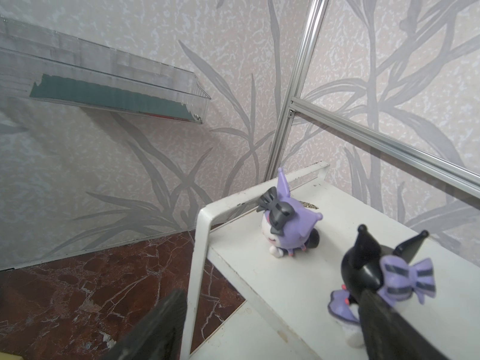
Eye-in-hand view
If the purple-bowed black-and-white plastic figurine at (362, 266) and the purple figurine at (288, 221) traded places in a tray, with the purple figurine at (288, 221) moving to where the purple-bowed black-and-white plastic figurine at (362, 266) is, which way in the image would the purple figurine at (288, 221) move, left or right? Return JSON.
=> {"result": "right"}
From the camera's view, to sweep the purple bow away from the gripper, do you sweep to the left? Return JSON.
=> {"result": "no"}
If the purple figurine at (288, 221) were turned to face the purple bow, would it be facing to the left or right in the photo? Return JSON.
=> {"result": "right"}
